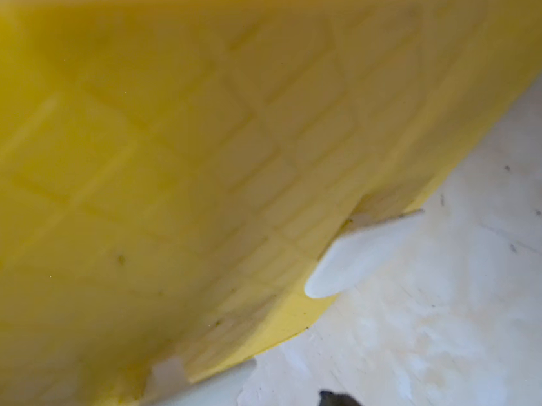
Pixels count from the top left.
The spot at pixel (530, 94) appears at a camera distance of 0.14 metres.
In this image, the depth of the spot at pixel (430, 330) is roughly 0.19 metres.
The distance from the camera to the spot at pixel (481, 194) is 0.16 metres.
In this photo, of the spot at pixel (444, 353) and the spot at pixel (518, 144), the more distant one is the spot at pixel (444, 353).
The Euclidean distance from the spot at pixel (530, 94) to the spot at pixel (481, 194) measures 0.03 metres.
